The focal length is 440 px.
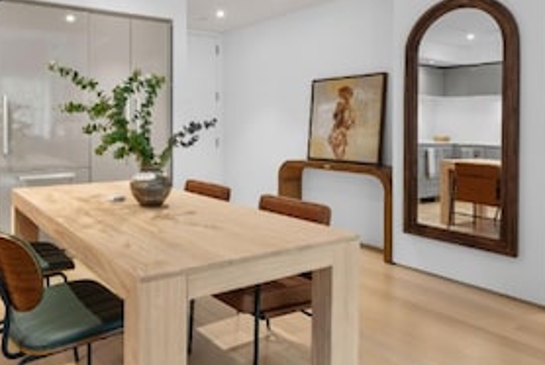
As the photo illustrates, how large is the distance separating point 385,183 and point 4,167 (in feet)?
10.5

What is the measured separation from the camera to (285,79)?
5290 mm

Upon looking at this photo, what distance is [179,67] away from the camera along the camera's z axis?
4071 mm

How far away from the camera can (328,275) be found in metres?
1.75

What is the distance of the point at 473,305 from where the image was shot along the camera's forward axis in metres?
3.44

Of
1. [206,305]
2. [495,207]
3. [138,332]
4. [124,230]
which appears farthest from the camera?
[495,207]

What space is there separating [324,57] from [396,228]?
6.36 feet

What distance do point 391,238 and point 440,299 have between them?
817 millimetres

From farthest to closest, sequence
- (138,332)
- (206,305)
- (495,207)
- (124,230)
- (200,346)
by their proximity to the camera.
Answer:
(495,207)
(206,305)
(200,346)
(124,230)
(138,332)

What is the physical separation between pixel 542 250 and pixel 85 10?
3737 mm

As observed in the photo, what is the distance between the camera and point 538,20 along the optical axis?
3242 mm

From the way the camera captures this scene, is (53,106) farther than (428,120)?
No

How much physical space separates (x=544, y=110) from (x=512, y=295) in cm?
125

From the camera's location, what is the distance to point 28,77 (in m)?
3.06

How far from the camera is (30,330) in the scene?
138 centimetres

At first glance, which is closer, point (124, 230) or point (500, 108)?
point (124, 230)

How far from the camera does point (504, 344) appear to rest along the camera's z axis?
114 inches

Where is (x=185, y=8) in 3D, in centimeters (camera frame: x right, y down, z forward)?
(-92, -175, 415)

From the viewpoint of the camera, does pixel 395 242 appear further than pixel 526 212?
Yes

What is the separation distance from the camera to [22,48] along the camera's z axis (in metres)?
3.01

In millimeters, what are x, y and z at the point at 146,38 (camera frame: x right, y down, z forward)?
(-1207, -1348, 3783)

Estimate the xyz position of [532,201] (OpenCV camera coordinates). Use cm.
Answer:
(157, 7, 343)

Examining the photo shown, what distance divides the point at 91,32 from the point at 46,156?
1137 millimetres
